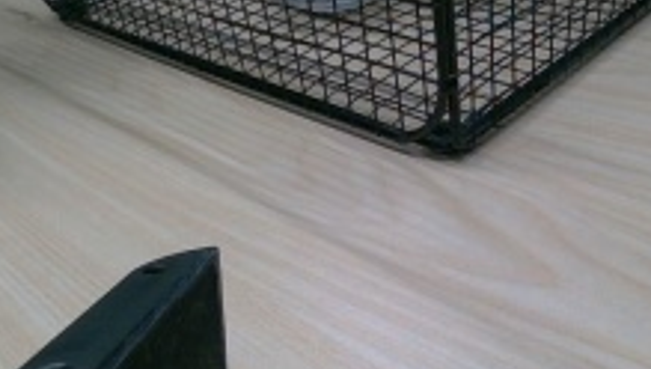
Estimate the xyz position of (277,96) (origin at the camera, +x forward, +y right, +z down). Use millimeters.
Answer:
(294, -20, -38)

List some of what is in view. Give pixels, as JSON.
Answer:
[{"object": "basket", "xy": [435, 13]}]

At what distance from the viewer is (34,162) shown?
290mm

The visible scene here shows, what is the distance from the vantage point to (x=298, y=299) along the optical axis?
7.50 inches

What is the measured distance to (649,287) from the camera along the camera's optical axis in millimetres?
167

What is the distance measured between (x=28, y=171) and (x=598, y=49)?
0.254 m

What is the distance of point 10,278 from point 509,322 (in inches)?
6.40

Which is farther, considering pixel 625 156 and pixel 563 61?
pixel 563 61

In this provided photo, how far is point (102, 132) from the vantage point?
303 millimetres

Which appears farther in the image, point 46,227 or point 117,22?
point 117,22

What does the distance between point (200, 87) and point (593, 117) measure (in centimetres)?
18.2

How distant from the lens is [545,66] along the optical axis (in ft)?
0.923

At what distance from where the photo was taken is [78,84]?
1.155 feet

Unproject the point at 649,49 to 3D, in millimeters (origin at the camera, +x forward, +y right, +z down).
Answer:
(284, 148, -62)

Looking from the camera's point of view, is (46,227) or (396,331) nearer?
(396,331)

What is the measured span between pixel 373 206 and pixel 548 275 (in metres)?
0.067

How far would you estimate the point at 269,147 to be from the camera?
26.7 cm

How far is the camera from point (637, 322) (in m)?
0.158
